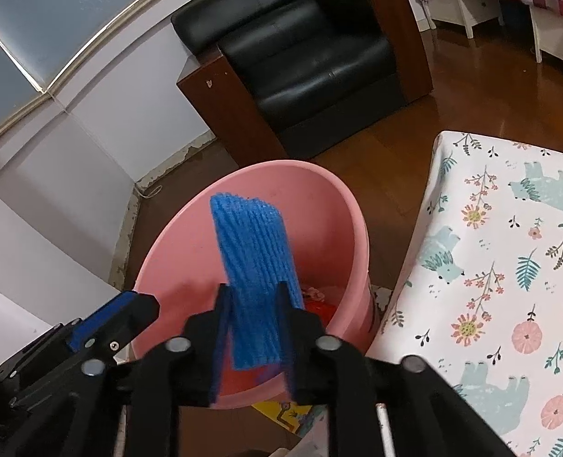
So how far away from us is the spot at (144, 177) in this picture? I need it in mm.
About 1721 mm
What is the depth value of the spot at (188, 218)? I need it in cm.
About 29.5 cm
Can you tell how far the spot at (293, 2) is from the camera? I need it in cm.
About 102.9 cm
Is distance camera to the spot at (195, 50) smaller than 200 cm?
Yep
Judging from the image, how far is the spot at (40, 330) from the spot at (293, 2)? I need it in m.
About 1.674 m
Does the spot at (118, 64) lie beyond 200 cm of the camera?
Nope
